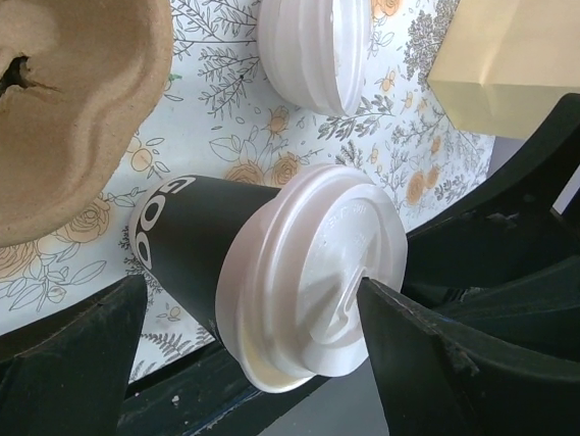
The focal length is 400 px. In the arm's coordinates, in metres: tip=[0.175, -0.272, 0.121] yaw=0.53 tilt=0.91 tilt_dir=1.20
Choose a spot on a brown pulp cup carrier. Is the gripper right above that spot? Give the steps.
Brown pulp cup carrier: pixel (52, 77)
Spot straight below the gripper: (252, 287)
Gap right in the image ~ -0.041 m
Gap up in the image ~ 0.073 m
Image right, in the arm's axes = (cos(yaw), sin(yaw)) = (cos(0.53), sin(0.53)) = (0.863, 0.506)
Image up, in the arm's axes = (-sin(yaw), cos(yaw)) = (-0.506, 0.863)
Move = gap right * image right + gap up * image up = -0.041 * (0.863, 0.506) + 0.073 * (-0.506, 0.863) = (-0.072, 0.042) m
Goal = tip + move = (0.175, -0.272) + (-0.072, 0.042) = (0.103, -0.230) m
Distance to move = sqrt((-0.072)**2 + 0.042**2) = 0.083 m
Lined up (within 0.02 m)? 0.083 >= 0.02, so no
